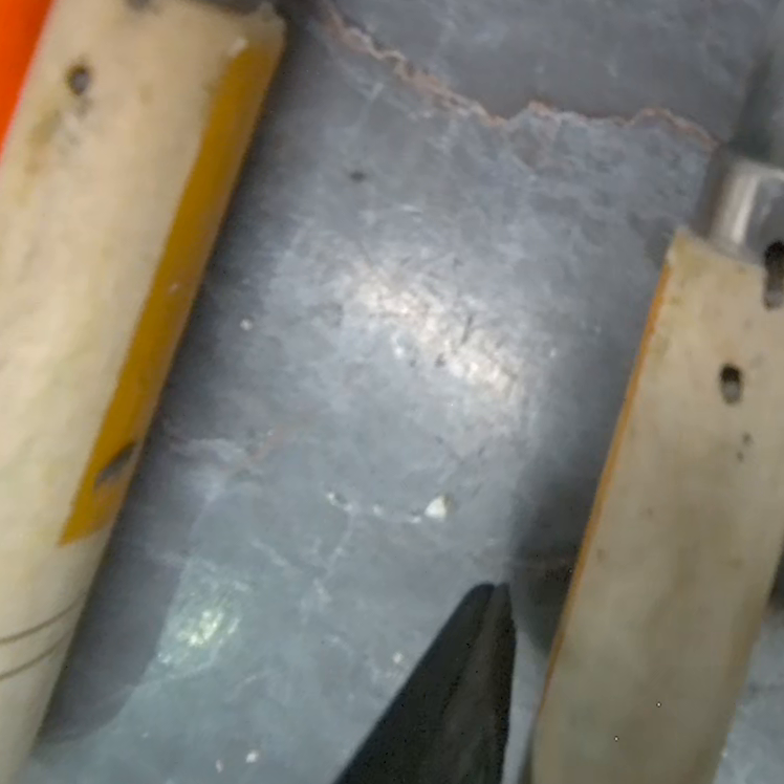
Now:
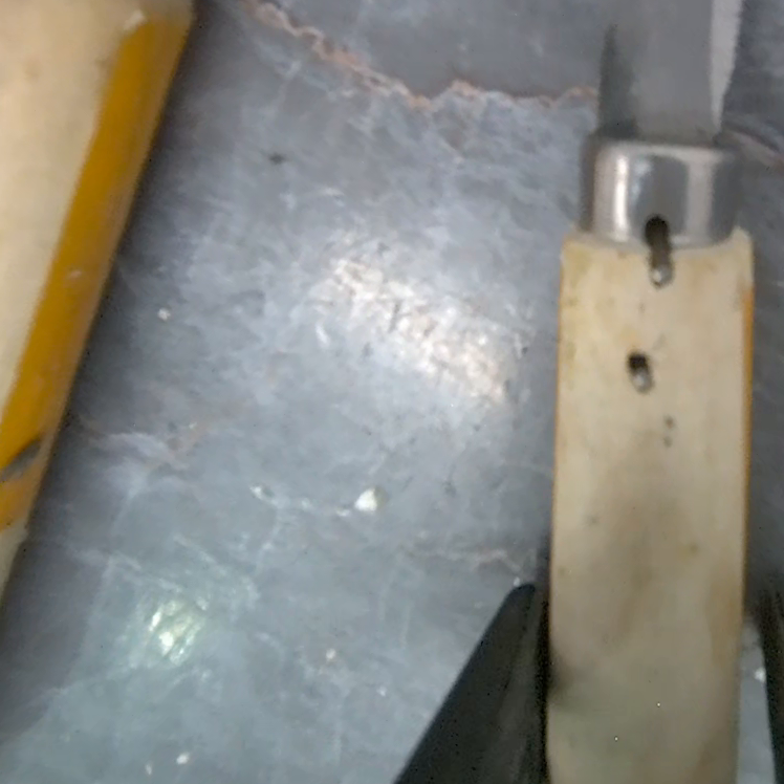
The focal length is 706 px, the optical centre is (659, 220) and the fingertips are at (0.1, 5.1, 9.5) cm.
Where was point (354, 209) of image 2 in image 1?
[431, 224]
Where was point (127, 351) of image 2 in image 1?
[209, 361]
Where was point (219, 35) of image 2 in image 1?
[307, 58]
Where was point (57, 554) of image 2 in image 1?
[137, 556]
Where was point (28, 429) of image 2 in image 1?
[124, 435]
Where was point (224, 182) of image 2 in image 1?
[307, 199]
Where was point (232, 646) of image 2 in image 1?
[302, 647]
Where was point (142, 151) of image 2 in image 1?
[234, 169]
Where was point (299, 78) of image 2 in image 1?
[381, 98]
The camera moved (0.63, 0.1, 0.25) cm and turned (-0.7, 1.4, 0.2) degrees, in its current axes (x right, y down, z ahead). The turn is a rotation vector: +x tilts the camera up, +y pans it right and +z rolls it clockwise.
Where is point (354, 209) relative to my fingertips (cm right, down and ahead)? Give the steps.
Match in image 1: (431, 224)
Lens distortion: small
With the camera's turn undone = (431, 224) rotated by (0.7, -1.4, -0.2) degrees = (412, 216)
Disparity in x = 412 - 354 = 58 px
Pixels from centre = 412 - 659 = -247 px
Depth = (focal length * move right - pixels from centre * move ahead) / disparity = (706 * 0.63 - (-247) * 0.25) / 58 = (444.78 - (-61.75)) / 58 = 506.53 / 58 = 8.7 cm
Right of the camera = (x - centre x) * depth / focal length = (354 - 659) * 8.7 / 706 = -3.8 cm
Down from the camera = (y - centre y) * depth / focal length = (209 - 220) * 8.7 / 706 = -0.1 cm
Offset = (right, down, depth) - fingertips = (-3.8, -0.1, 8.7) - (0.1, 5.1, 9.5) = (-3.9, -5.2, -0.8) cm
Is that point where the fingertips would close? no
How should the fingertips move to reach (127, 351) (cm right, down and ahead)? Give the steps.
Match in image 1: (209, 361)
Lens distortion: small
With the camera's turn undone = (209, 361) rotated by (0.7, -1.4, -0.2) degrees = (186, 356)
Disparity in x = 186 - 127 = 59 px
Pixels from centre = 186 - 659 = -473 px
Depth = (focal length * move right - pixels from centre * move ahead) / disparity = (706 * 0.63 - (-473) * 0.25) / 59 = (444.78 - (-118.25)) / 59 = 563.03 / 59 = 9.5 cm
Right of the camera = (x - centre x) * depth / focal length = (127 - 659) * 9.5 / 706 = -7.2 cm
Down from the camera = (y - centre y) * depth / focal length = (351 - 220) * 9.5 / 706 = 1.8 cm
Offset = (right, down, depth) - fingertips = (-7.2, 1.8, 9.5) - (0.1, 5.1, 9.5) = (-7.3, -3.3, 0.0) cm
Is that point where the fingertips would close? no
